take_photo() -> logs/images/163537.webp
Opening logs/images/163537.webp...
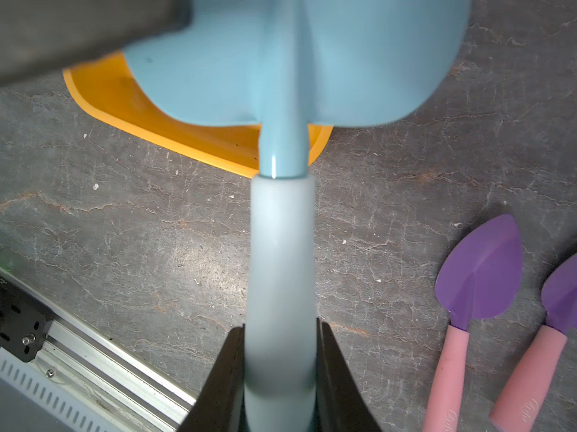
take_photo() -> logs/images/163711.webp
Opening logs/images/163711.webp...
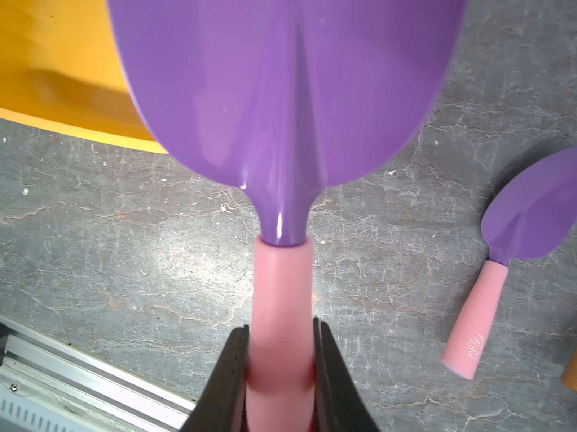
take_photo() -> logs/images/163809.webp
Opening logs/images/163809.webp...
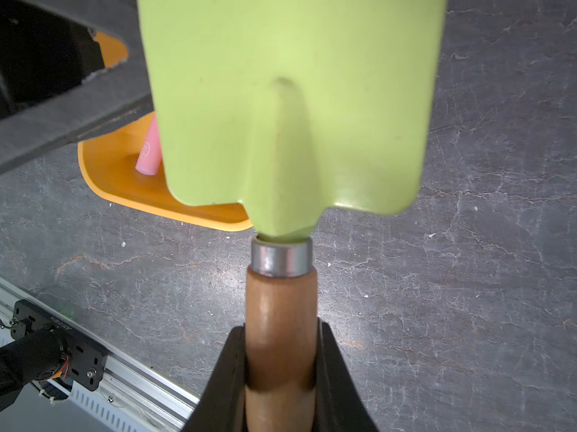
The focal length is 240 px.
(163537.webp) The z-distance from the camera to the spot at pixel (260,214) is 6.5 cm.
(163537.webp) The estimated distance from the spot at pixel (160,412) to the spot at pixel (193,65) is 38.2 cm.
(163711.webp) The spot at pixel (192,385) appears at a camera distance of 28.6 cm.
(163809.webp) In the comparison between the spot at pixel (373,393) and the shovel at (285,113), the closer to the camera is the shovel at (285,113).
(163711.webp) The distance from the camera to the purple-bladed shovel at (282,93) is 5.6 cm.
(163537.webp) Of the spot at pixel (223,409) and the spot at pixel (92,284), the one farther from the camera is the spot at pixel (92,284).
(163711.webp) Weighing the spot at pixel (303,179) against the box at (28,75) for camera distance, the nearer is the spot at pixel (303,179).
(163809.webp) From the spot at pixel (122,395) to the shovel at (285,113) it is 50.3 cm.
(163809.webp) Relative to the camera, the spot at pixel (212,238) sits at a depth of 32.4 cm.
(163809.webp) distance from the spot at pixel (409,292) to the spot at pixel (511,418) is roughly 15.3 cm
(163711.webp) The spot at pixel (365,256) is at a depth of 25.8 cm.
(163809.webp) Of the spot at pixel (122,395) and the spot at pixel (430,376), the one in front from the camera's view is the spot at pixel (430,376).
